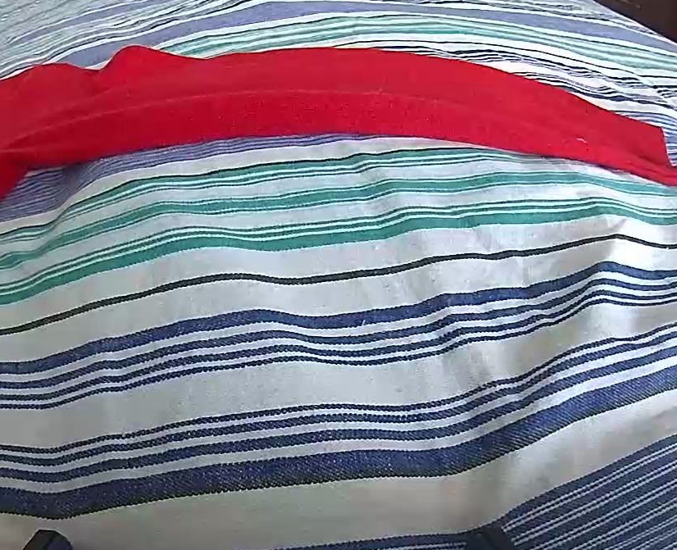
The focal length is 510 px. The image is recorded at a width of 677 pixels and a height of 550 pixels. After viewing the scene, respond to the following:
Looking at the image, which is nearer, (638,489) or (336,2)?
(638,489)

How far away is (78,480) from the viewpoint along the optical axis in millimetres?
99

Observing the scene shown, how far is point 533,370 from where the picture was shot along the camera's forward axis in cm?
12.7

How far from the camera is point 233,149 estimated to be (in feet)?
0.682

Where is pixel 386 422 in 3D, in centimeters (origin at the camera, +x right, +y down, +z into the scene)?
(1.2, 3.4, 11.5)

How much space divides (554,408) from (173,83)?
0.236 metres

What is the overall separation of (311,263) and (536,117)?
0.165 metres

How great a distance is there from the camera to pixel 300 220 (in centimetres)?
17.0

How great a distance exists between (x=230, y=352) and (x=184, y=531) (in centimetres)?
4.9

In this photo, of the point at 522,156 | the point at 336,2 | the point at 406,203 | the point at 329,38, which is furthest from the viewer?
the point at 336,2

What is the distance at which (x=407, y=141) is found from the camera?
0.700 feet

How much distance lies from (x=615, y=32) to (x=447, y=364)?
1.604 ft

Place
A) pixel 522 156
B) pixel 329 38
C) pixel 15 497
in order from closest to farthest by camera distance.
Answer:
pixel 15 497, pixel 522 156, pixel 329 38

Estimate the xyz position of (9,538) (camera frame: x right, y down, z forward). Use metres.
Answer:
(-0.075, 0.058, 0.086)

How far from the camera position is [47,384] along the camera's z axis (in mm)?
119

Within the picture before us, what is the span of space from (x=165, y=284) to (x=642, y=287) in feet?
0.519

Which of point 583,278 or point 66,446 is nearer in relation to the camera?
point 66,446

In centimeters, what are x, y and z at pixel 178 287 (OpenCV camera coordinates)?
(-4.7, 0.3, 14.5)

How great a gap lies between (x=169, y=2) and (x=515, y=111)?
0.412 metres

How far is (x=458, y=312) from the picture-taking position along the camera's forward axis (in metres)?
0.142

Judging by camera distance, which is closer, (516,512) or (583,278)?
(516,512)

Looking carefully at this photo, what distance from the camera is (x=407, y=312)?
0.141m

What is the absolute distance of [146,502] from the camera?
0.097 metres
